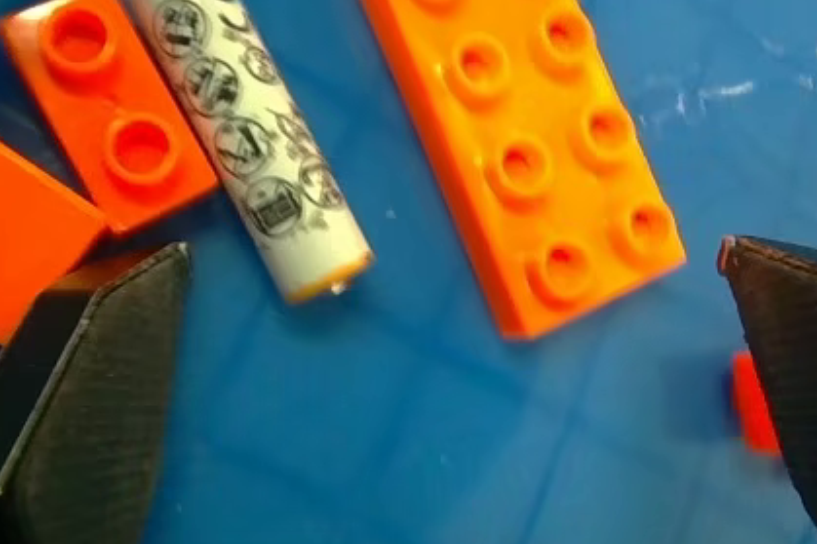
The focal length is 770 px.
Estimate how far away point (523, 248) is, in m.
0.11
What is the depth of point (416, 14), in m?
0.11
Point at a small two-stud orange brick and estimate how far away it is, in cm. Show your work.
Position in the image: (104, 104)
Opposite edges: (50, 0), (165, 213)
Apparent size = sqrt((165 - 50)**2 + (213 - 0)**2) = 242 px
Real size ~ 3.0 cm
Distance = focal length * real size / apparent size = 770 * 3.0 / 242 = 9.5 cm
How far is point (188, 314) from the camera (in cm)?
10.2
